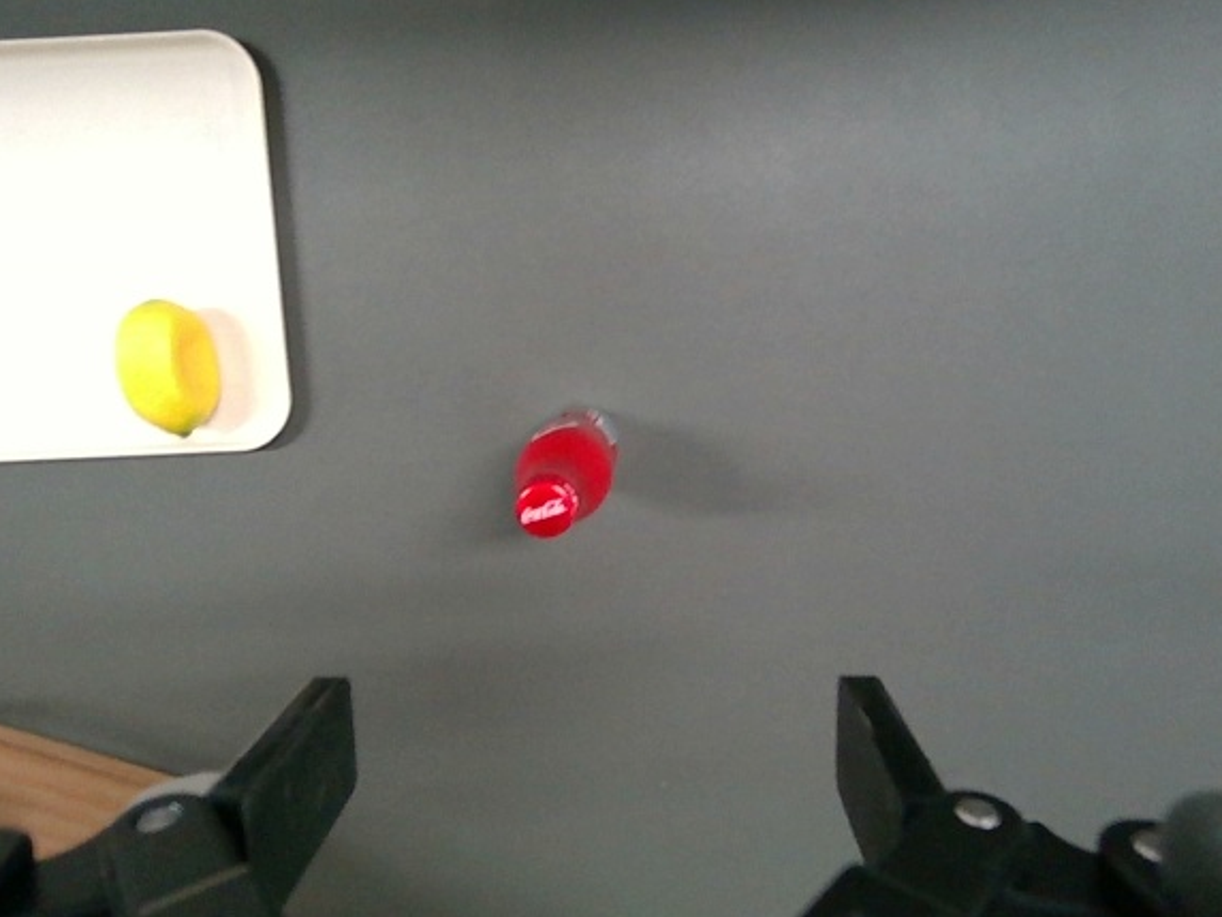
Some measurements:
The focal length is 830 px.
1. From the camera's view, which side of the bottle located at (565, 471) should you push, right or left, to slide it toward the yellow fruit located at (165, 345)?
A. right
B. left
A
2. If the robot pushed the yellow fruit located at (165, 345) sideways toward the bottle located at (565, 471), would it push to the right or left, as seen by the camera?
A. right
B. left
A
